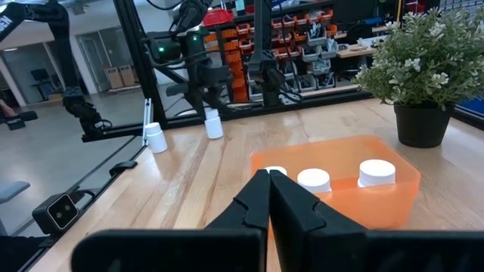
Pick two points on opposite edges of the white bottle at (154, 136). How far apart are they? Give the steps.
Actual size ~ 7.5 cm
Endpoints: (150, 123), (160, 151)
Size in the image = sqrt((160 - 150)**2 + (151 - 123)**2) = 30 px
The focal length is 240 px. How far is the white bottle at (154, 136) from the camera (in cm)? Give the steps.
Depth = focal length * actual size / size in the image = 240 * 7.5 / 30 = 60.0 cm
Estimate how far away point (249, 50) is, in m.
2.46
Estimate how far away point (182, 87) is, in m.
0.56
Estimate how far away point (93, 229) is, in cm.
37.5
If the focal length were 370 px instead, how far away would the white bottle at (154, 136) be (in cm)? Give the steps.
Depth = focal length * actual size / size in the image = 370 * 7.5 / 30 = 92.5 cm
